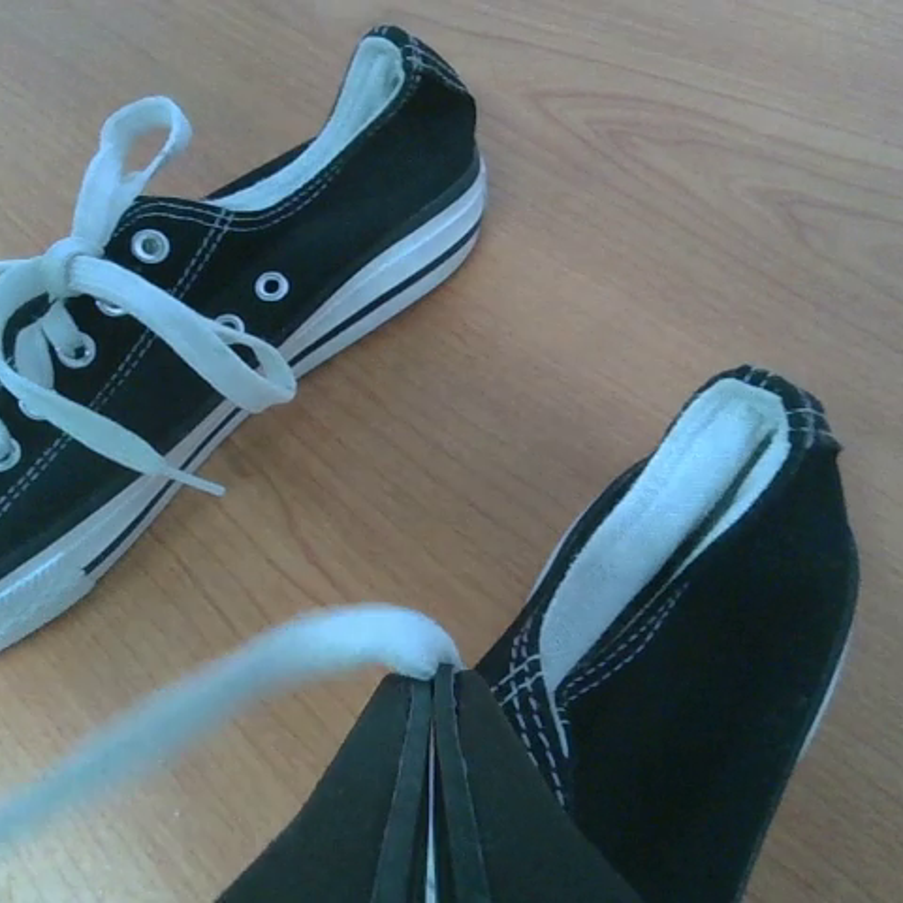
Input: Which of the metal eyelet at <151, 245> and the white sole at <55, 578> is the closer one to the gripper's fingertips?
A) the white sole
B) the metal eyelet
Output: A) the white sole
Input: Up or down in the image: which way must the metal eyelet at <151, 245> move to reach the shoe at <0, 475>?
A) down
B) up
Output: A) down
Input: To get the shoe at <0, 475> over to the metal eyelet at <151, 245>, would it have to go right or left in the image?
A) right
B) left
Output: A) right
